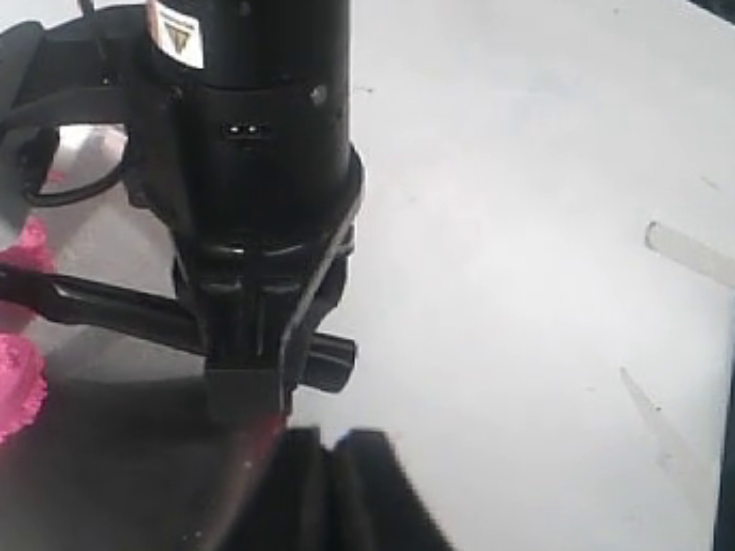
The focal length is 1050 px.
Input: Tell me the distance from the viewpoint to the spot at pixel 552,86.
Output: Roughly 58.9 cm.
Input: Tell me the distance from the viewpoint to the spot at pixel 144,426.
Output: Roughly 38.8 cm.
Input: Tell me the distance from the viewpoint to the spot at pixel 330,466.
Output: Roughly 10.5 cm.
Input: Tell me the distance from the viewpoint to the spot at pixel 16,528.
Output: Roughly 35.1 cm.
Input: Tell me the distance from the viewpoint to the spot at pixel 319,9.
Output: Roughly 25.7 cm.
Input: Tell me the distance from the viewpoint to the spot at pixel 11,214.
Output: Roughly 31.3 cm.
